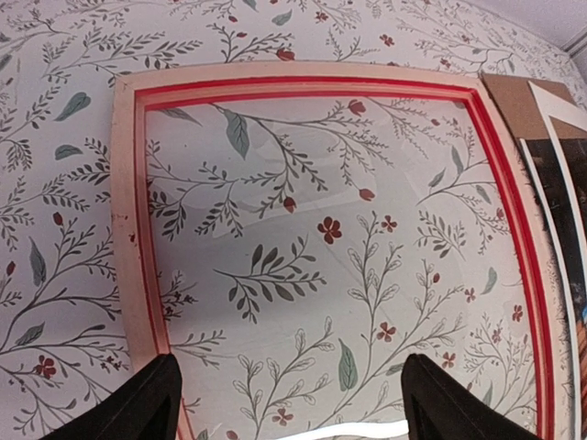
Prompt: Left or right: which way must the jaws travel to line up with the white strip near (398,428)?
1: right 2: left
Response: 1

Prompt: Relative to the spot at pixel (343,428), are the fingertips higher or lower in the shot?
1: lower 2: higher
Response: 2

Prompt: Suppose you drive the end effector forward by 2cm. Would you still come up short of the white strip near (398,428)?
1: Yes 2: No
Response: 1

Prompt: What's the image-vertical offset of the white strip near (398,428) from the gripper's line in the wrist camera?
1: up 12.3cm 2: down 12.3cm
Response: 2

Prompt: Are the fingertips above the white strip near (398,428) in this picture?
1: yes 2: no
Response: 1

